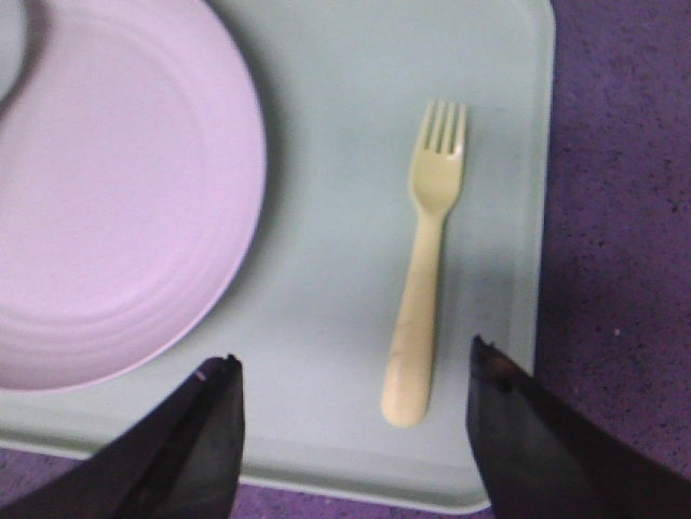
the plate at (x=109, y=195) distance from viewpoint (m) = 0.286
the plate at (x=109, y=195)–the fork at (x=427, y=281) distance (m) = 0.174
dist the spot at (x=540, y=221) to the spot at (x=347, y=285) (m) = 0.104
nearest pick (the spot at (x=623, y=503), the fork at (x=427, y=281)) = spot at (x=623, y=503)
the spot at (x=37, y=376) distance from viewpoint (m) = 0.254
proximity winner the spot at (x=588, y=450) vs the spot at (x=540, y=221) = spot at (x=588, y=450)
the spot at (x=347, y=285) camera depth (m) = 0.276
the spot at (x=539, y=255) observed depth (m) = 0.270
